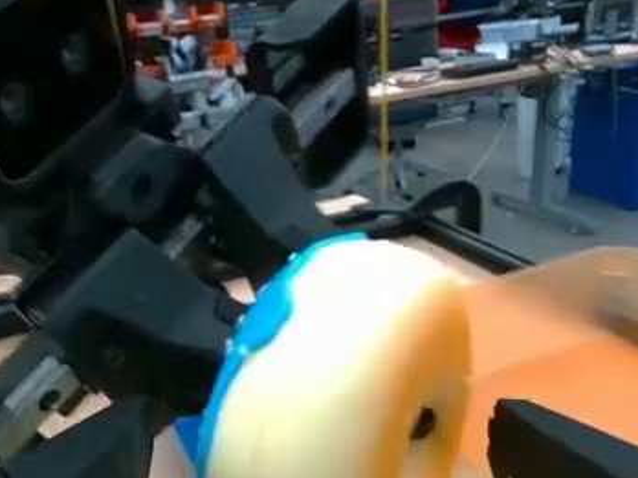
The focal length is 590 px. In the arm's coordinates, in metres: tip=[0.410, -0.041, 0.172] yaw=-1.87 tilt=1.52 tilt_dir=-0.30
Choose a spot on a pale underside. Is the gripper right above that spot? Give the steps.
Pale underside: at (340, 423)
Spot straight below the gripper: (317, 417)
Gap right in the image ≈ 0.002 m
Gap up in the image ≈ -0.024 m
Image right, in the arm's axes = (cos(yaw), sin(yaw)) = (cos(-1.87), sin(-1.87)) = (-0.295, -0.956)
Image up, in the arm's axes = (-sin(yaw), cos(yaw)) = (0.956, -0.295)
Move = gap right · image right + gap up · image up = 0.002 · (-0.295, -0.956) + (-0.024) · (0.956, -0.295) = (-0.024, 0.005) m
New position = tip + move = (0.410, -0.041) + (-0.024, 0.005) = (0.386, -0.036) m
Distance to move = √((-0.024)² + 0.005²) = 0.025 m
Lined up (within 0.02 m)? 0.025 ≥ 0.02, so no
